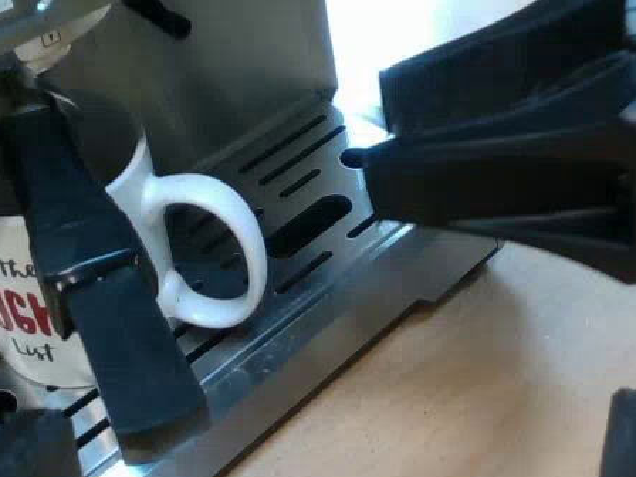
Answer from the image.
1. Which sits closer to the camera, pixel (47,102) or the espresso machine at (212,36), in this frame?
Pixel (47,102), it seems.
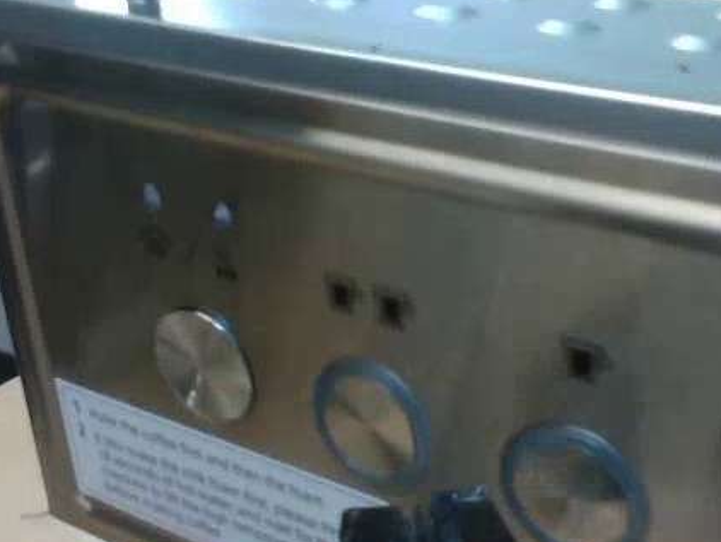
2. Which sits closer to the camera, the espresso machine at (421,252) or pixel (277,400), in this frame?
The espresso machine at (421,252), it seems.
